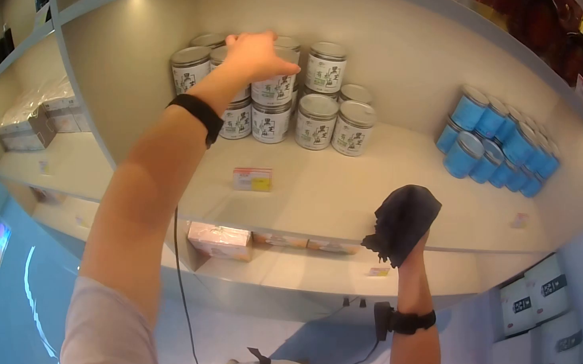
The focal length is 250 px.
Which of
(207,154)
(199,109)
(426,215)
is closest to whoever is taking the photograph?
(199,109)

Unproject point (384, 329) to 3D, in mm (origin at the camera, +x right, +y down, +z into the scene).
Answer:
(160, 254, 348)

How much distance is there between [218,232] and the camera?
634 millimetres

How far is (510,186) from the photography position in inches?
20.32

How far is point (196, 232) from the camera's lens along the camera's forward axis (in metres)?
0.627

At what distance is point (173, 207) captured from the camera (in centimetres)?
24.8

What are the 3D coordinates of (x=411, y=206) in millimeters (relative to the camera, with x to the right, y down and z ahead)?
(184, 36, 346)

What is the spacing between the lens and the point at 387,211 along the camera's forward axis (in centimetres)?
37.6

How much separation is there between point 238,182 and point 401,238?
0.298m

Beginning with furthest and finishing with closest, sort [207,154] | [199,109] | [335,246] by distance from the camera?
[335,246], [207,154], [199,109]

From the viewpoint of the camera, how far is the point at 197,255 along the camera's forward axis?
700 millimetres

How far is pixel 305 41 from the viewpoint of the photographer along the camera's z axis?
49.0cm

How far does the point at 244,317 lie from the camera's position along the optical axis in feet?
3.886

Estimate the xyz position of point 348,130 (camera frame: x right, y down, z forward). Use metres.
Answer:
(0.115, -0.107, 0.489)

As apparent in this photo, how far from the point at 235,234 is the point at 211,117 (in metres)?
0.421

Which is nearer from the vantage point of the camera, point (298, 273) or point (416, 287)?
point (416, 287)

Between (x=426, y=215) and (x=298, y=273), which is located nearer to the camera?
(x=426, y=215)

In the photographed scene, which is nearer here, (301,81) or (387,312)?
(387,312)

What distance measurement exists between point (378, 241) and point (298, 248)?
1.372 feet

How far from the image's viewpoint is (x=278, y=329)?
1.261 metres

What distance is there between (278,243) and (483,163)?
2.125 ft

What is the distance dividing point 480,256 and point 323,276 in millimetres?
664

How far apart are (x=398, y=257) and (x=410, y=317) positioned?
4.30 inches
